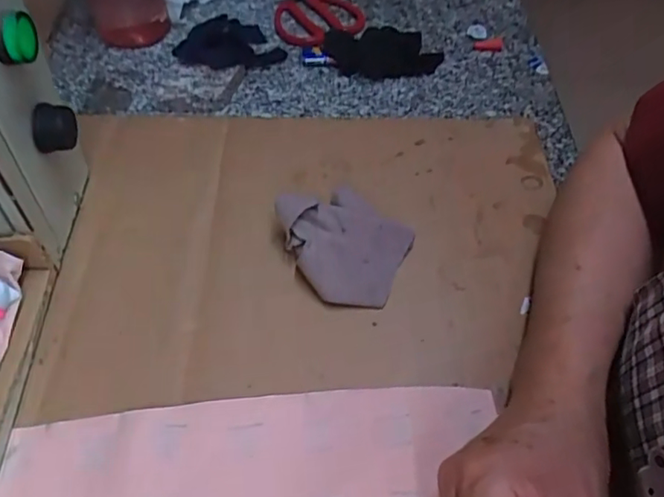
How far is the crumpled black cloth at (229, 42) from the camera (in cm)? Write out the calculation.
Edges: (173, 55), (284, 50)
Actual size ≈ 10.4 cm
Apparent size = √((284 - 173)² + (55 - 50)²) = 111 px
Focal length ≈ 580 px
Depth = focal length × actual size / apparent size = 580 × 10.4 / 111 = 54.3 cm
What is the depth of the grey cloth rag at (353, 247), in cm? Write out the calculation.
Edges: (285, 244), (412, 244)
Actual size ≈ 8.9 cm
Apparent size = 412 - 285 = 127 px
Depth = focal length × actual size / apparent size = 580 × 8.9 / 127 = 40.6 cm
